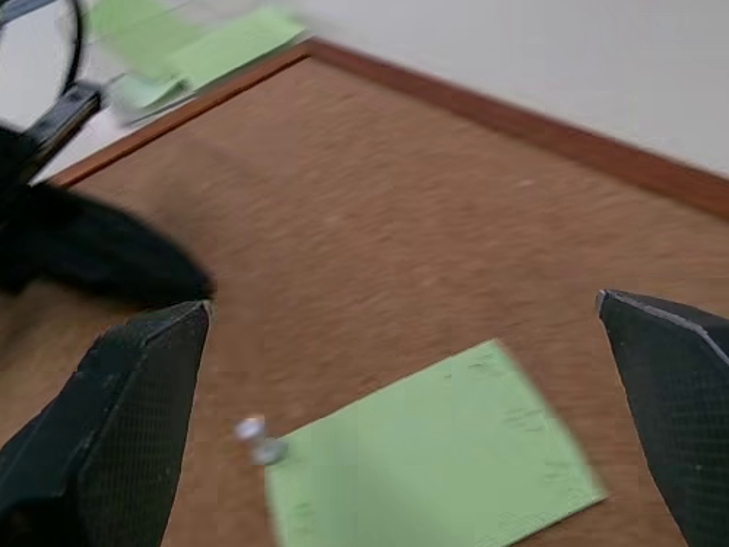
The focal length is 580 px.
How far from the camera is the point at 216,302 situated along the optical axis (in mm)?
207

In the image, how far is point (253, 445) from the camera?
0.522 ft

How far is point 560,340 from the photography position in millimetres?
165

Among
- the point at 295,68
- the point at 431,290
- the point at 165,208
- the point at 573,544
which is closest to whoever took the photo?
the point at 573,544

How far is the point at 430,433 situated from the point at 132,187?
201 mm

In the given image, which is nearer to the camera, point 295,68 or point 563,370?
point 563,370

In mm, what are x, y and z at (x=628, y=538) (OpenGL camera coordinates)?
(57, -57, -126)

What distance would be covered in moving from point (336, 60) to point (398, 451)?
9.69 inches

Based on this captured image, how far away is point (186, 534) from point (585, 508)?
0.098 meters

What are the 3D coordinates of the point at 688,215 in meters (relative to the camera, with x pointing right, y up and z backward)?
(0.106, 0.019, -0.188)

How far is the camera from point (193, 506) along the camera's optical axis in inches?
6.01

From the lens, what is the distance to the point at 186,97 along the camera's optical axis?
1.195 feet

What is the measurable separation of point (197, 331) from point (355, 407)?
0.077 metres

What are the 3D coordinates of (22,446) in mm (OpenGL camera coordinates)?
(-37, -19, -61)

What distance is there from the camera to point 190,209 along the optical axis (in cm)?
25.3

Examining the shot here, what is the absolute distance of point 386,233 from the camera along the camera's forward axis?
8.41 inches

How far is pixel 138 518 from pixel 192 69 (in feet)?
1.159

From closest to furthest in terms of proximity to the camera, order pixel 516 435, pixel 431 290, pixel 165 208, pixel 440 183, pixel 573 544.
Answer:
pixel 573 544 < pixel 516 435 < pixel 431 290 < pixel 440 183 < pixel 165 208

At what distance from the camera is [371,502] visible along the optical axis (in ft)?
0.472

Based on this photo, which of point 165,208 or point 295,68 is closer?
point 165,208

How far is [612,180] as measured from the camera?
0.208 meters

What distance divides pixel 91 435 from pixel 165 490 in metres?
0.024
